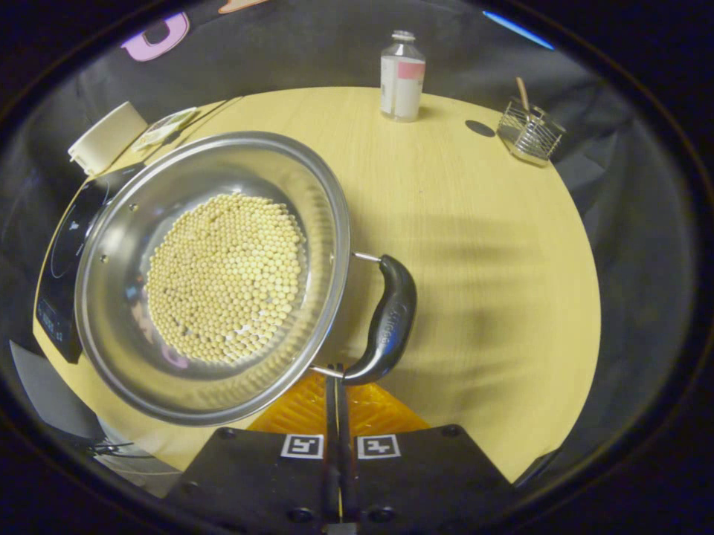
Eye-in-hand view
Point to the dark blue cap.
This image doesn't seem to have a dark blue cap in it.
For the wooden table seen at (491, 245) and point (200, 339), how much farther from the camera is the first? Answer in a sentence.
The wooden table seen at (491, 245) is 4.7 cm farther back.
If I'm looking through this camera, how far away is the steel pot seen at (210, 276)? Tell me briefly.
20.2 cm.
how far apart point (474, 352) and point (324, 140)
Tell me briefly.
Around 34.3 cm, point to point.
